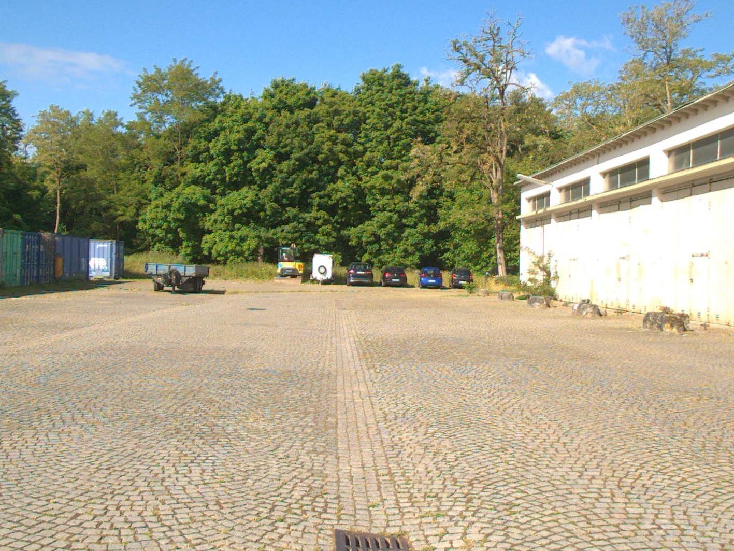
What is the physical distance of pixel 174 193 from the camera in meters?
71.3

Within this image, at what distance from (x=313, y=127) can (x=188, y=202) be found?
12754 millimetres

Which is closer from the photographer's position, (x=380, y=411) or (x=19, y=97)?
(x=380, y=411)

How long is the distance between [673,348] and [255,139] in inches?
2347

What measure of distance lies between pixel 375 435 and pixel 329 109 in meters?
69.1

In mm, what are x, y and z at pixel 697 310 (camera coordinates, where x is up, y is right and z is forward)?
(-895, 9002, 22876)

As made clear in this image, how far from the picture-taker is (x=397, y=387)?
426 inches

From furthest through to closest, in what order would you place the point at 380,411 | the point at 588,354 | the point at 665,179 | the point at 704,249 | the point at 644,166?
the point at 644,166 → the point at 665,179 → the point at 704,249 → the point at 588,354 → the point at 380,411

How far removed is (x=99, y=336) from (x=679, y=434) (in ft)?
41.4

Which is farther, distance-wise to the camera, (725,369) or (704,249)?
(704,249)

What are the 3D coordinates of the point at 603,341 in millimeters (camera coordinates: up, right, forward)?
(-1260, 4769, 16953)

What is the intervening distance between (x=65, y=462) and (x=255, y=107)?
69797mm

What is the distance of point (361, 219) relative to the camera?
76537 mm

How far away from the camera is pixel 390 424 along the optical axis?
8376 mm

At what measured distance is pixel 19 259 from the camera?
126 ft

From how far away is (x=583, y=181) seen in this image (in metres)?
33.7

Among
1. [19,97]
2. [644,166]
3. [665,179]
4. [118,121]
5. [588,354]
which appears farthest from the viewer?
[118,121]

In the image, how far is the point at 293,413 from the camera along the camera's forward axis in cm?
890

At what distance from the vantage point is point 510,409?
9.01 metres

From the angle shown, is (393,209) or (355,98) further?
(355,98)

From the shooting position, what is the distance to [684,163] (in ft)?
79.2

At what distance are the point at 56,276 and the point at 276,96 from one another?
38.3m

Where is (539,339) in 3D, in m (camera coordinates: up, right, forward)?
(-1.25, 3.53, 17.16)
